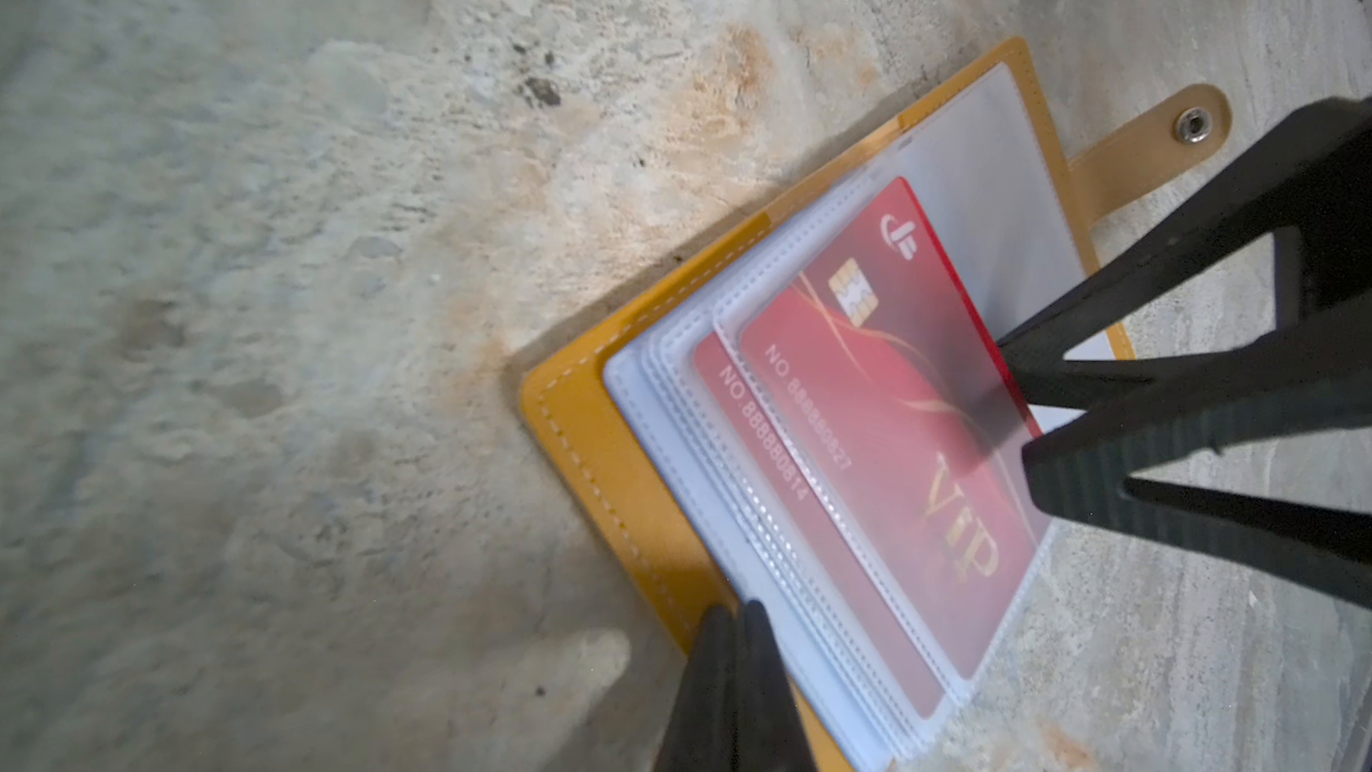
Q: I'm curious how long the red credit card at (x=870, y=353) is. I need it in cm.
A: around 8.6 cm
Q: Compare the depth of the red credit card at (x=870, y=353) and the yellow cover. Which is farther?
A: the red credit card
